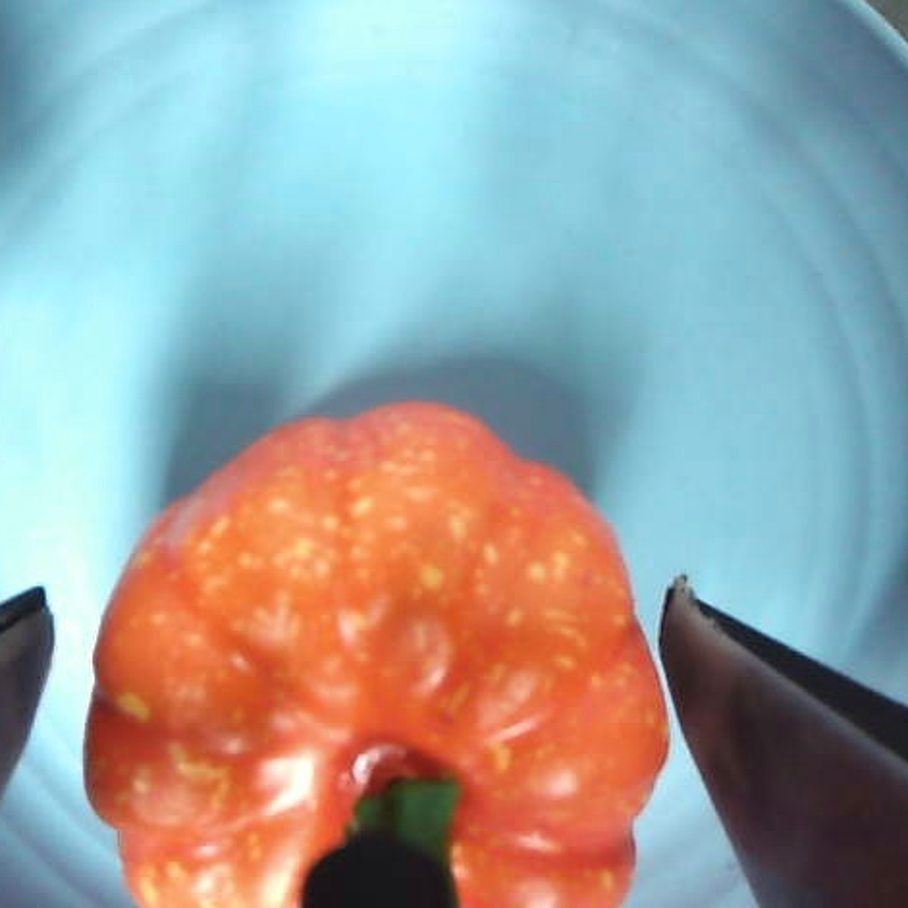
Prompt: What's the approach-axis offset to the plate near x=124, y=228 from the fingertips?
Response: 39 millimeters.

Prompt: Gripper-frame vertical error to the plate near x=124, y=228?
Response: Up by 53 millimeters.

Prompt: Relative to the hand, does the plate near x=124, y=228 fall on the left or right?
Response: Left.

